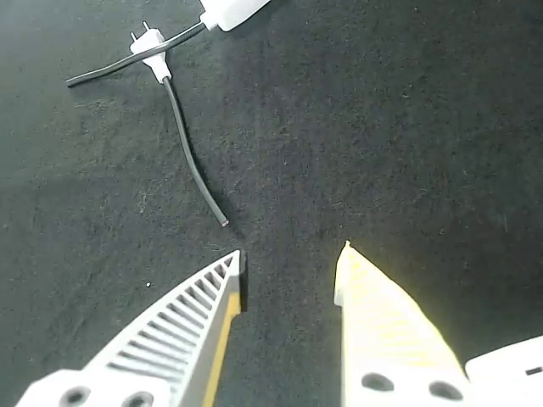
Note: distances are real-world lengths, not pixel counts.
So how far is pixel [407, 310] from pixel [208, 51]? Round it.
22 centimetres
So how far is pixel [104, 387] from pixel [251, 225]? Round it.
14 centimetres
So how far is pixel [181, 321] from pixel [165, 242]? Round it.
13 centimetres
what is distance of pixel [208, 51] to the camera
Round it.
26 centimetres
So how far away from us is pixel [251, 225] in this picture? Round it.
21 centimetres
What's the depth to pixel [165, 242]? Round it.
22 centimetres
